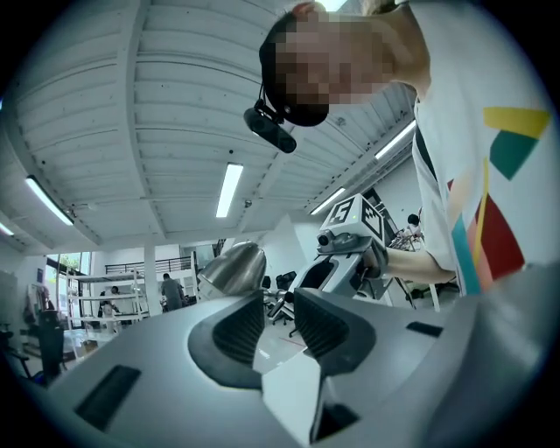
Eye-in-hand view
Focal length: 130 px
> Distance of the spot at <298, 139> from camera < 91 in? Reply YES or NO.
YES.
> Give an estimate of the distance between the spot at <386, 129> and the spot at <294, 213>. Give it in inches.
127 in.
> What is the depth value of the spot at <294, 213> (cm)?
402 cm.
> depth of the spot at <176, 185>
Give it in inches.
69 in.
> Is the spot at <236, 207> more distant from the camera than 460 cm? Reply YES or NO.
NO.
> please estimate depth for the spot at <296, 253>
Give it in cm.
371 cm.
